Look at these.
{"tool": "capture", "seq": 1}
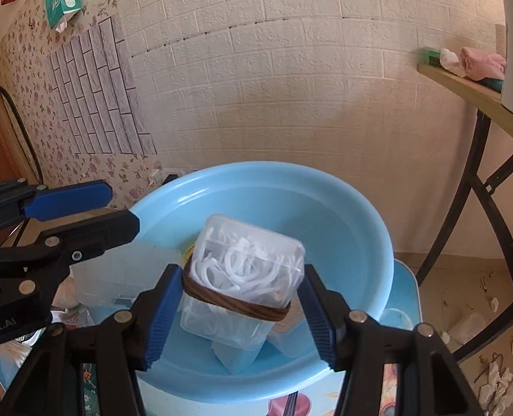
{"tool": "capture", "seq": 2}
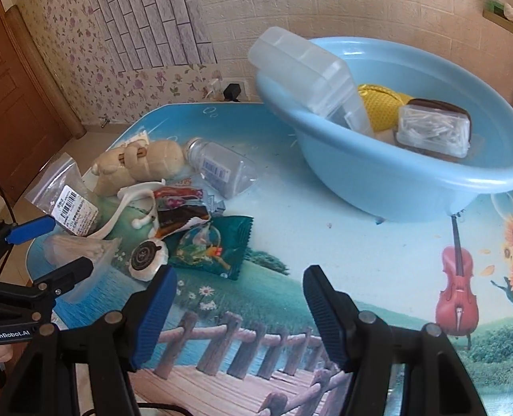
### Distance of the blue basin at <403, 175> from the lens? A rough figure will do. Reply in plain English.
I'd say 96 millimeters.

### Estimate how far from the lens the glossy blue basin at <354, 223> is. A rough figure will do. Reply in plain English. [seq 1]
About 213 millimeters.

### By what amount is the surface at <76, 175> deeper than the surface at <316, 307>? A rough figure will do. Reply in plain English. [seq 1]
Just about 1115 millimeters.

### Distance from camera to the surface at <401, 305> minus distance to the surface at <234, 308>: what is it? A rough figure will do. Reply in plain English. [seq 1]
About 105 millimeters further away.

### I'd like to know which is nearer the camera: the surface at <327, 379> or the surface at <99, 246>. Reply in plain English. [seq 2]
That would be the surface at <327, 379>.

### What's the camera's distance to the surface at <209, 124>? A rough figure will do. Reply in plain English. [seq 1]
Around 743 millimeters.

